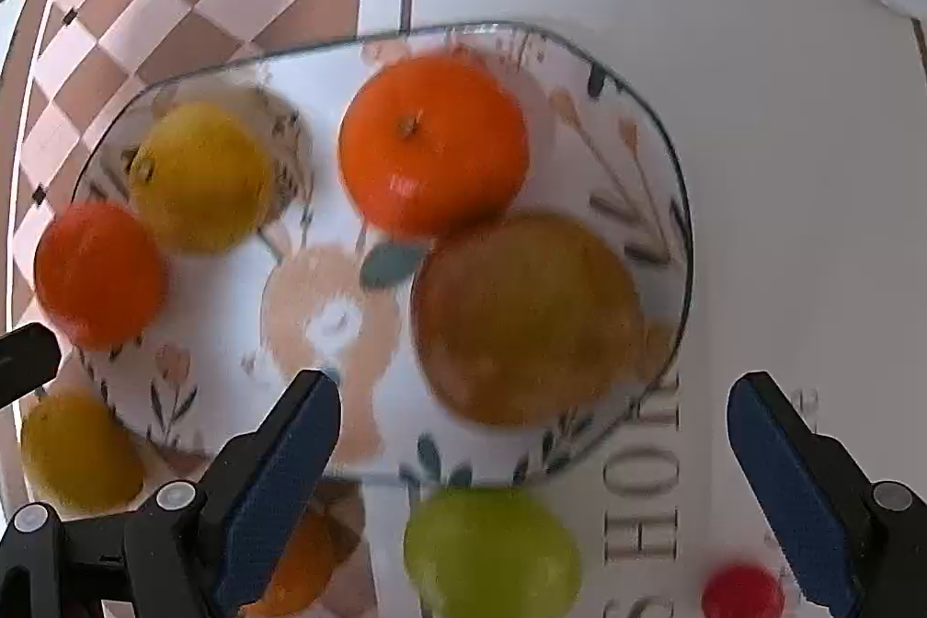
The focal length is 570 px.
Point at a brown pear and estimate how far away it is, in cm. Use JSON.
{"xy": [527, 319], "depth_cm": 13.5}
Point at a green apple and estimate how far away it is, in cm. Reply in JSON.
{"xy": [492, 563], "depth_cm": 14.9}
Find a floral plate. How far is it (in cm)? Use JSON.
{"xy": [233, 383], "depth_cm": 20.4}
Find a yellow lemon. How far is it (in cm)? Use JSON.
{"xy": [202, 178], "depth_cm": 16.9}
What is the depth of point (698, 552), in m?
0.18
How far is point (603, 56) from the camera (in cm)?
21.0
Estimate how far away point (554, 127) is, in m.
0.20
